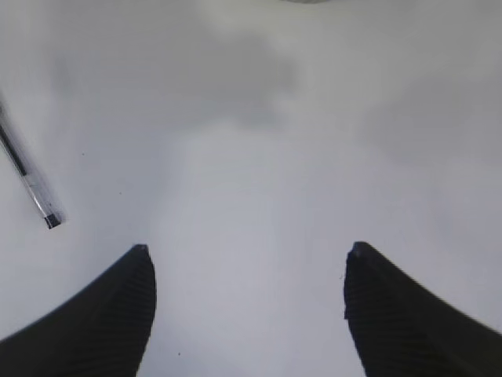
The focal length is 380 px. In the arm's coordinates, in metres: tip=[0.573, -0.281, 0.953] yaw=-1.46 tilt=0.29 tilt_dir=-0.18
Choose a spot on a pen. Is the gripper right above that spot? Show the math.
Pen: at (30, 180)
Going straight down, the gripper lands at: (225, 175)
Offset right in the picture ≈ -0.134 m
Offset up in the picture ≈ -0.001 m
Picture right, in the arm's axes = (cos(yaw), sin(yaw)) = (cos(-1.46), sin(-1.46)) = (0.111, -0.994)
Picture up, in the arm's axes = (-sin(yaw), cos(yaw)) = (0.994, 0.111)
Move = offset right × picture right + offset up × picture up = -0.134 × (0.111, -0.994) + (-0.001) × (0.994, 0.111) = (-0.016, 0.133) m
Goal = tip + move = (0.573, -0.281) + (-0.016, 0.133) = (0.557, -0.148) m
Length of the move = √((-0.016)² + 0.133²) = 0.134 m
Lined up (within 0.02 m)? 0.134 ≥ 0.02, so no
